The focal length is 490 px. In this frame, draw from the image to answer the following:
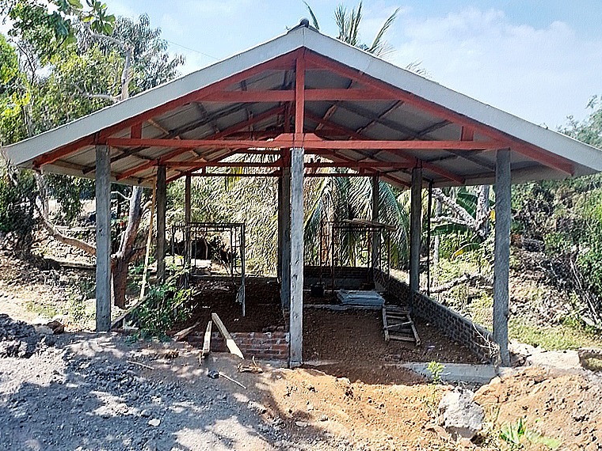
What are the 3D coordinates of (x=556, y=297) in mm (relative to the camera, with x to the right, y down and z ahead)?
(5826, 1653, 11221)

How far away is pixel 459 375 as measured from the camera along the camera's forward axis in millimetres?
5525

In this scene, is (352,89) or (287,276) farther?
(287,276)

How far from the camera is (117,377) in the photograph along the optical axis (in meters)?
4.24

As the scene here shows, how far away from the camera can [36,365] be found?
14.1ft

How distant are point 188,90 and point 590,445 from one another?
4455 millimetres

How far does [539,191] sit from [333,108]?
25.0 ft

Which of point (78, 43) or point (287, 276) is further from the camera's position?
point (78, 43)

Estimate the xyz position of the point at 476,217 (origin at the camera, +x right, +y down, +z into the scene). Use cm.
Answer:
(568, -27, 1591)

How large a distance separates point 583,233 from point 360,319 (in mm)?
6137

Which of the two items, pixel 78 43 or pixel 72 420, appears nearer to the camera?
pixel 72 420

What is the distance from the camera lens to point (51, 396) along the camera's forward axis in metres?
3.77

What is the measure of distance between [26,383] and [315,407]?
2368 mm

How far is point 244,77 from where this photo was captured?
199 inches

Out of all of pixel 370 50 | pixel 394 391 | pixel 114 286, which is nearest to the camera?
pixel 394 391

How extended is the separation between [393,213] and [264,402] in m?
10.4

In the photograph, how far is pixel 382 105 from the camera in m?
6.33

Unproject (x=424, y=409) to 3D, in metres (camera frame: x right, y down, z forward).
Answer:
(1.11, 1.66, 4.43)

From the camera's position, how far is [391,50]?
1590 cm

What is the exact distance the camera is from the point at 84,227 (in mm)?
15854

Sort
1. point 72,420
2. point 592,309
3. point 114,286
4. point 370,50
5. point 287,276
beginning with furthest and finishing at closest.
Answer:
point 370,50 → point 114,286 → point 592,309 → point 287,276 → point 72,420

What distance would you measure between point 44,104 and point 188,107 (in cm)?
694

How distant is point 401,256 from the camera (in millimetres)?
15023
